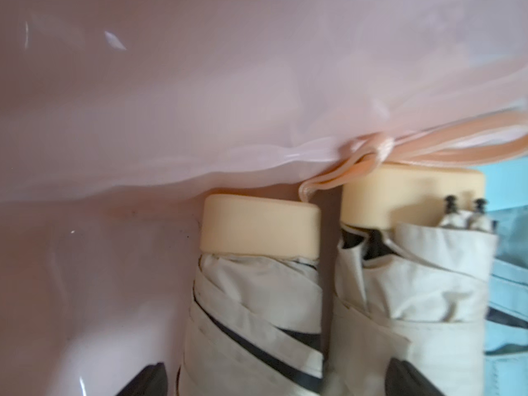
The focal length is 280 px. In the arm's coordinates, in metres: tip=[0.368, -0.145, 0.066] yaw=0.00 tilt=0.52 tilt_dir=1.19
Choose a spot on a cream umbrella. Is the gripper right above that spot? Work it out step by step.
Cream umbrella: pixel (257, 318)
Where the gripper would land: (272, 360)
Error right in the picture ≈ -0.005 m
Error up in the picture ≈ 0.014 m
Picture right, in the arm's axes = (cos(yaw), sin(yaw)) = (cos(0.00), sin(0.00)) = (1.000, 0.000)
Picture up, in the arm's axes = (-sin(yaw), cos(yaw)) = (0.000, 1.000)
Move = error right × picture right + error up × picture up = -0.005 × (1.000, 0.000) + 0.014 × (0.000, 1.000) = (-0.005, 0.014) m
Goal = tip + move = (0.368, -0.145) + (-0.005, 0.014) = (0.363, -0.131) m
Distance to move = √((-0.005)² + 0.014²) = 0.015 m
Lined up (within 0.02 m)? 0.015 < 0.02, so yes
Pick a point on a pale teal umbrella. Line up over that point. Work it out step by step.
Pale teal umbrella: pixel (518, 326)
Where the gripper would land: (272, 360)
Error right in the picture ≈ 0.117 m
Error up in the picture ≈ 0.002 m
Picture right, in the arm's axes = (cos(yaw), sin(yaw)) = (cos(0.00), sin(0.00)) = (1.000, 0.000)
Picture up, in the arm's axes = (-sin(yaw), cos(yaw)) = (0.000, 1.000)
Move = error right × picture right + error up × picture up = 0.117 × (1.000, 0.000) + 0.002 × (0.000, 1.000) = (0.117, 0.002) m
Goal = tip + move = (0.368, -0.145) + (0.117, 0.002) = (0.485, -0.143) m
Distance to move = √(0.117² + 0.002²) = 0.117 m
Lined up already (within 0.02 m)? 0.117 ≥ 0.02, so no
